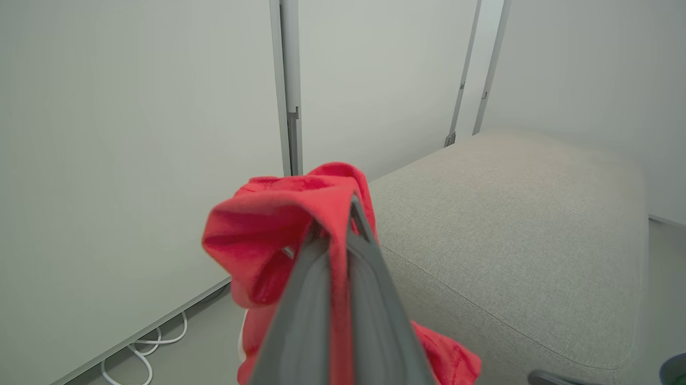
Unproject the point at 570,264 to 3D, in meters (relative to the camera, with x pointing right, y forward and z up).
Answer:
(0.358, 0.407, -0.114)

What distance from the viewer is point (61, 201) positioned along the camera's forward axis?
42.4 cm

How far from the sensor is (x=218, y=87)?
55.1cm

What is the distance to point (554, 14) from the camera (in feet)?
3.320

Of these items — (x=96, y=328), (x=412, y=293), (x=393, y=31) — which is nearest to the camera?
(x=412, y=293)

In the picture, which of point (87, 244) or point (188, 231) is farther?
point (188, 231)

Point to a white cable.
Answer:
(143, 350)

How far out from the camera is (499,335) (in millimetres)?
354

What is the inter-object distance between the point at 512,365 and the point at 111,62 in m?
0.739

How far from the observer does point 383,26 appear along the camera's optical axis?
82.3cm

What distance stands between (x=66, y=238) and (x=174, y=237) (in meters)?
0.182

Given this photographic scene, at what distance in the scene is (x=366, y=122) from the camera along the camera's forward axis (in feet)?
3.120

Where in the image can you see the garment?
[268, 225]

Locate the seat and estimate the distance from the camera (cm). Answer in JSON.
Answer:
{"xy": [511, 213], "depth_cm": 51.7}

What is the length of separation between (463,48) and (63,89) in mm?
1433

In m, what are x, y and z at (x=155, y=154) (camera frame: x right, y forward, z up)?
(-0.359, 0.507, 0.073)

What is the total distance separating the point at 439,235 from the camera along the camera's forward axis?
0.477 m

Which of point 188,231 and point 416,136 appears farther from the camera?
point 416,136

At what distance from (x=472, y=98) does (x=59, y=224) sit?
1602 millimetres

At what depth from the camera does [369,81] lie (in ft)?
2.878
